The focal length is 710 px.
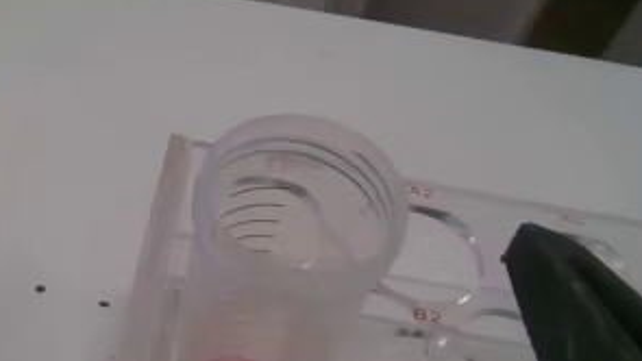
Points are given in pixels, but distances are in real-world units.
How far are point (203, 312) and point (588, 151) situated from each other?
236 millimetres

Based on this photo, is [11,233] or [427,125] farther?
[427,125]

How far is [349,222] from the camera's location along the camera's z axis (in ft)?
0.384

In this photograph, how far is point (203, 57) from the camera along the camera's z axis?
300 mm

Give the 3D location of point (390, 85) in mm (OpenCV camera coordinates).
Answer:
(27, -39, 316)

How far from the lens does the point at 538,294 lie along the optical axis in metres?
0.120

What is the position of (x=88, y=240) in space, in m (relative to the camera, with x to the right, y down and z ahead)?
(-0.077, 0.019, 0.227)

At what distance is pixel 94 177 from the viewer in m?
0.245

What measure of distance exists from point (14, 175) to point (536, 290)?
18.3cm

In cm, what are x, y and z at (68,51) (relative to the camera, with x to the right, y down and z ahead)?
(-10.3, -5.3, 28.3)

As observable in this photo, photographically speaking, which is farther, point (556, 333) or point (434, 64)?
point (434, 64)

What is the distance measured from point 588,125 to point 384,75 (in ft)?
0.291

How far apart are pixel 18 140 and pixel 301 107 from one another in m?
0.112

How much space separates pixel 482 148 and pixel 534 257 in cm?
18.4

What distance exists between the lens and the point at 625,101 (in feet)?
1.141

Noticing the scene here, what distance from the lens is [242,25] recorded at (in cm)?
32.0

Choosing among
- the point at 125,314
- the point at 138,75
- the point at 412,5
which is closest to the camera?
the point at 125,314

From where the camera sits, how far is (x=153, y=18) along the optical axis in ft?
1.015

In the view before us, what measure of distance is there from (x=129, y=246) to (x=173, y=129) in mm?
58

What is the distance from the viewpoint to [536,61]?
35.0 cm

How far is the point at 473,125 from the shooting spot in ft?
1.025

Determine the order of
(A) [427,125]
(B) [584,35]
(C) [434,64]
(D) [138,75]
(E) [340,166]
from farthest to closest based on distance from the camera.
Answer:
(B) [584,35] → (C) [434,64] → (A) [427,125] → (D) [138,75] → (E) [340,166]

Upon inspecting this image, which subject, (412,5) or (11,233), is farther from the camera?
(412,5)
